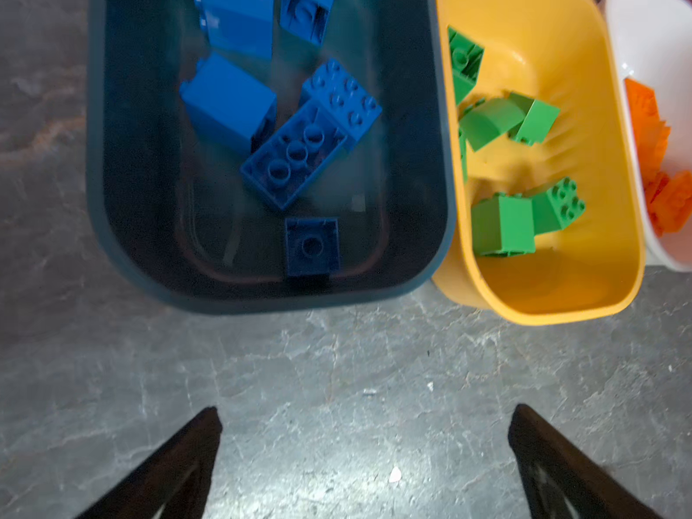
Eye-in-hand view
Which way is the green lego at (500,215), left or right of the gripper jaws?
right
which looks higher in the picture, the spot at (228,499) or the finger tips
the finger tips
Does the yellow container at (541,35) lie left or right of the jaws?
right
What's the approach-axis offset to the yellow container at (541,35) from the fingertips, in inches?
10.0
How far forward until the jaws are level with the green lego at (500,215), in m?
0.142
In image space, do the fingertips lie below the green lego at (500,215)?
yes
